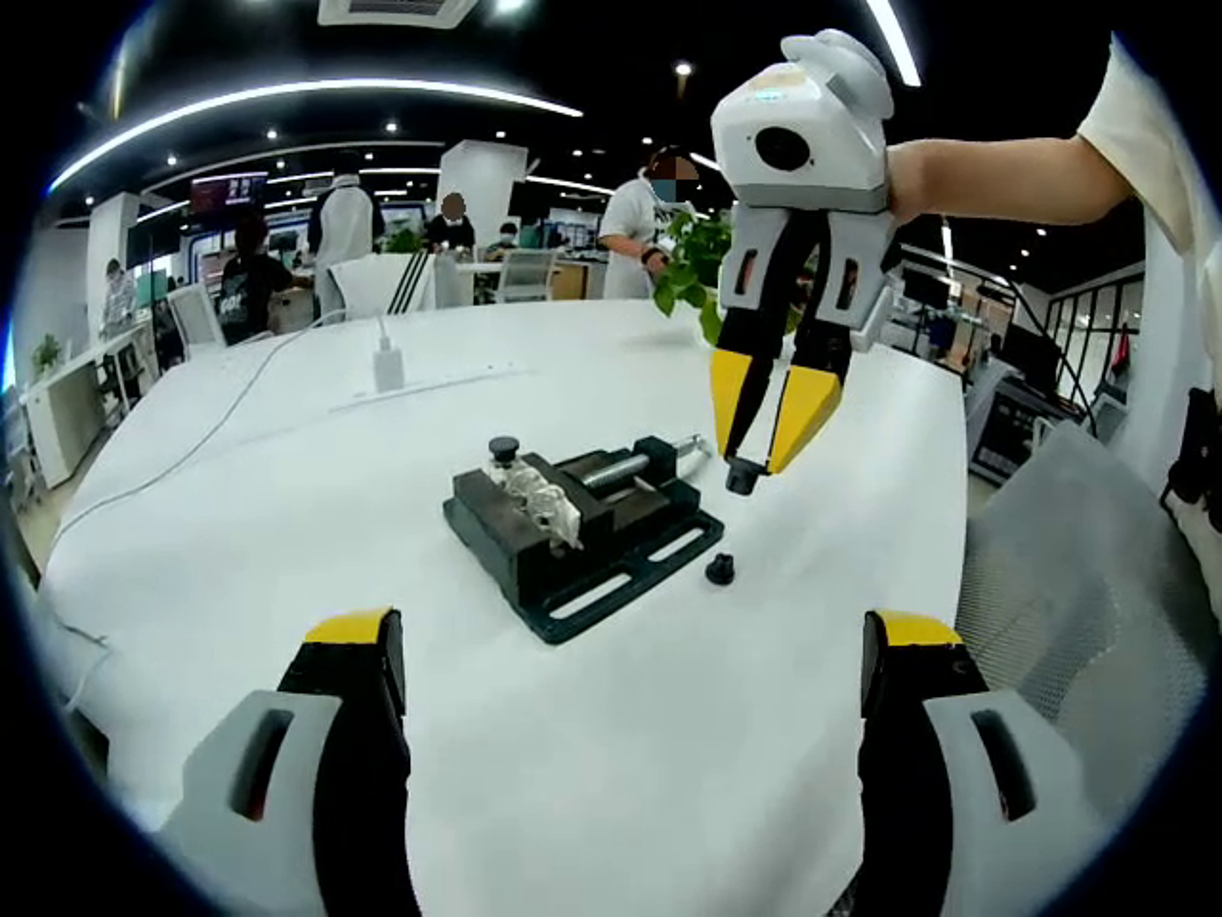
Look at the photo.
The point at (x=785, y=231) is 19.7 centimeters above the table.
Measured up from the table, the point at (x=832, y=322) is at 16.0 centimeters.
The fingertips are 6.9 centimeters off the table.
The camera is 17.2 centimeters above the table.
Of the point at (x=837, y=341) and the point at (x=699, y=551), the point at (x=699, y=551) is lower.
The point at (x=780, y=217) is 20.4 centimeters above the table.
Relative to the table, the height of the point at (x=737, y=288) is 16.3 centimeters.
